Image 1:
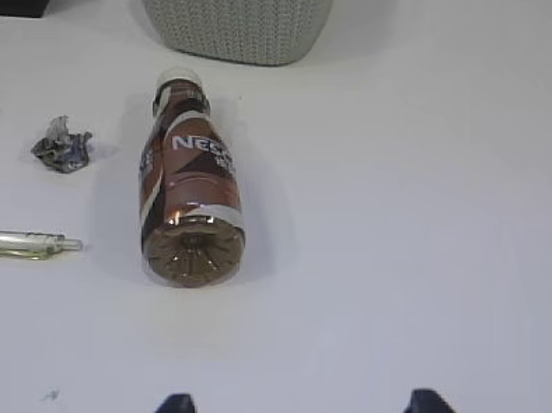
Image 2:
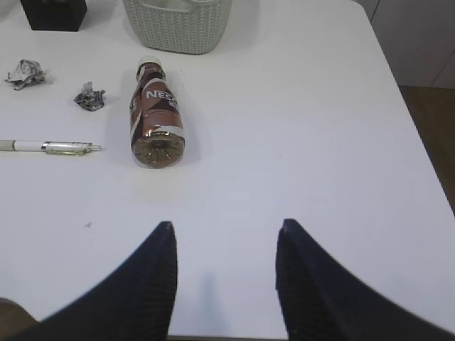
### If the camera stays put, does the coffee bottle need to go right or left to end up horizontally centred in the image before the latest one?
Right

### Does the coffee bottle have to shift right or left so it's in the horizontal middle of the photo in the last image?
Right

